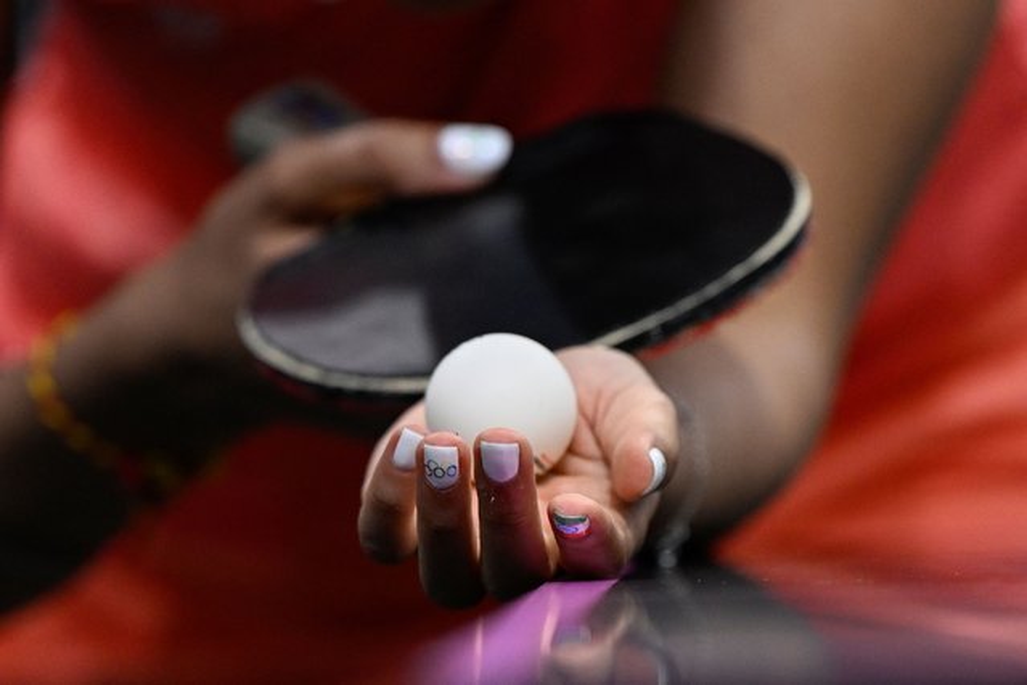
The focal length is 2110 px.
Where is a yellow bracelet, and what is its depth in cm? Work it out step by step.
Location: (85, 438)
Opposite edges: (31, 351), (159, 500)
Size in the image = √((159 − 31)² + (500 − 351)²) = 196 px
Real size ≈ 6.3 cm
Depth = focal length × real size / size in the image = 2110 × 6.3 / 196 = 67.8 cm
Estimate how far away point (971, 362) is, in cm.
68.4
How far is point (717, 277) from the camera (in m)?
0.487
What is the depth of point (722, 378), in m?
0.564
